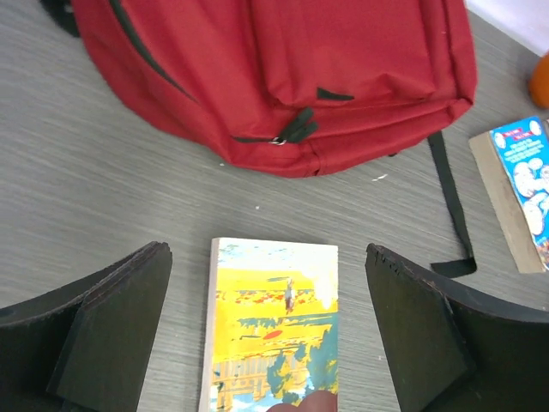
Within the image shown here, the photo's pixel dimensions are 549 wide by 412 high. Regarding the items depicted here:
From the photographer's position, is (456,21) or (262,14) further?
(456,21)

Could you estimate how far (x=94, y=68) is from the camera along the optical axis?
0.308m

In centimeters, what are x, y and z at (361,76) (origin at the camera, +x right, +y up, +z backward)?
(8.9, 13.6, -34.8)

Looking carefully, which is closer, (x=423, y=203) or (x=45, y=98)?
(x=45, y=98)

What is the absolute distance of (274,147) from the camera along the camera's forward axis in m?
0.327

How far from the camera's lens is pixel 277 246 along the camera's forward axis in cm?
30.6

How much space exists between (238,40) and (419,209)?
11.18 inches

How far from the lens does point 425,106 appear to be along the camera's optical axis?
366mm

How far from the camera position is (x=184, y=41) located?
11.24 inches

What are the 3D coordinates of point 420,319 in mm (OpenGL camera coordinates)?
(41, -32, -95)

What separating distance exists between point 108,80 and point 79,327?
0.946ft

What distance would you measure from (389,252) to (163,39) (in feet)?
0.820

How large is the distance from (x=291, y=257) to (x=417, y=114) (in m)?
0.208

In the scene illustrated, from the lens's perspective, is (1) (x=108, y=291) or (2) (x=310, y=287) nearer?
(1) (x=108, y=291)

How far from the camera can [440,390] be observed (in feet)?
0.277

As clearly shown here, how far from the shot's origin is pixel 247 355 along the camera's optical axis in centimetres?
28.0

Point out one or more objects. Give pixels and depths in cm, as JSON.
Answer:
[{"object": "yellow book", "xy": [274, 326], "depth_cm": 29.6}, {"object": "grey table", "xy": [103, 190], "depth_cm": 29.3}]

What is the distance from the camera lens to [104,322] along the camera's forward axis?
0.089 meters
